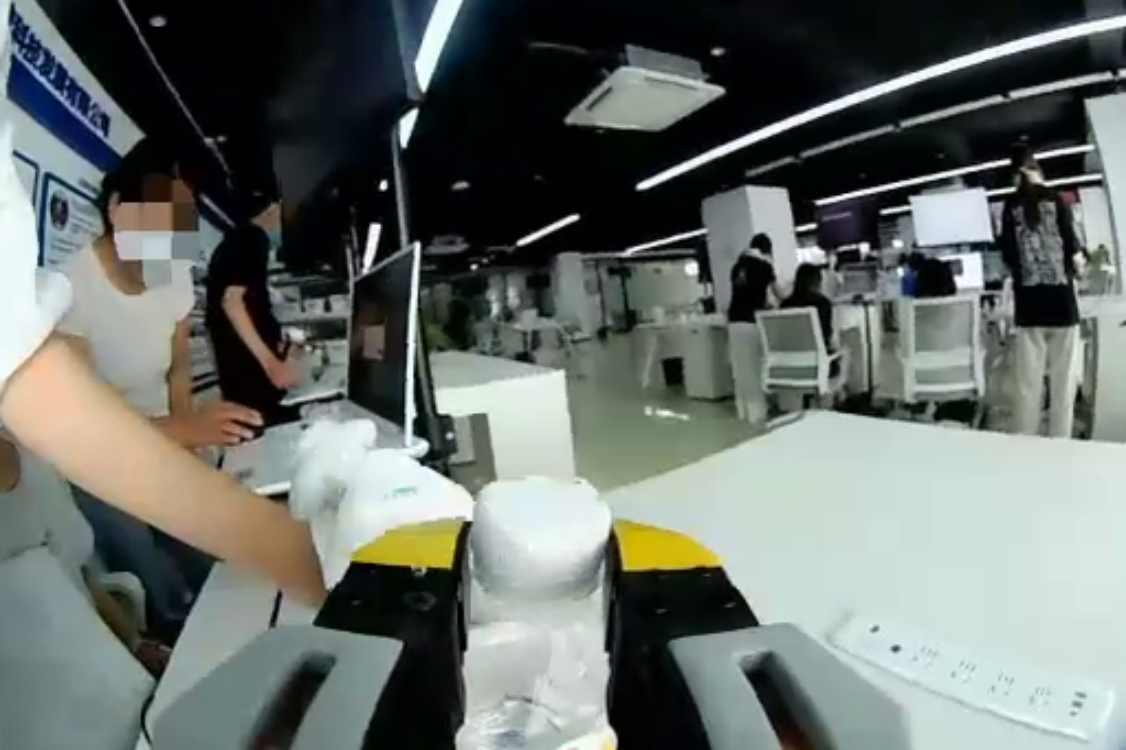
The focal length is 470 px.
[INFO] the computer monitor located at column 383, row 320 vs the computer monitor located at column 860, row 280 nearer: the computer monitor located at column 383, row 320
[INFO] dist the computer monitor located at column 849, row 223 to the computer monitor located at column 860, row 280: 430 millimetres
